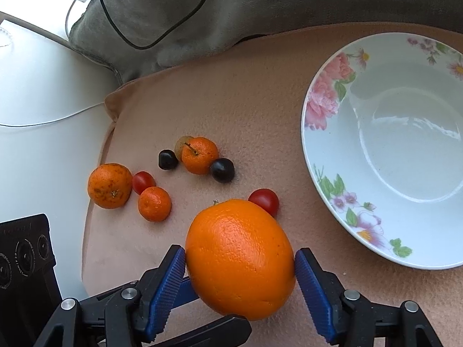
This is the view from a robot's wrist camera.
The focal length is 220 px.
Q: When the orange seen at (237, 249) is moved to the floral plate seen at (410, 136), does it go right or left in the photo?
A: right
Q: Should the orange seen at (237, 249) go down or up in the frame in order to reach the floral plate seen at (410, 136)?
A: up
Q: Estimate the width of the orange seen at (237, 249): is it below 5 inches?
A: yes
